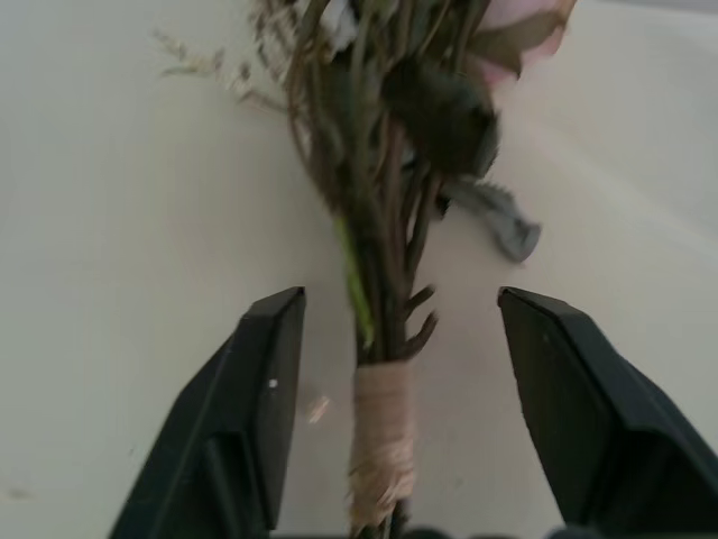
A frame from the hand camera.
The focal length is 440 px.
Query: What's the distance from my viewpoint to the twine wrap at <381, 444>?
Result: 0.097 meters.
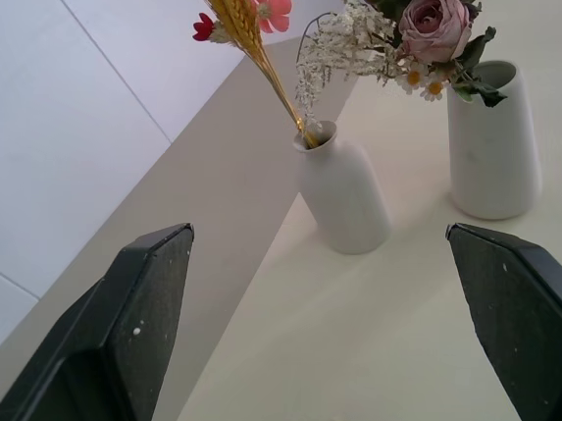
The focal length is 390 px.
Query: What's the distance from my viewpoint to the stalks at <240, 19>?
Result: 0.313 meters.
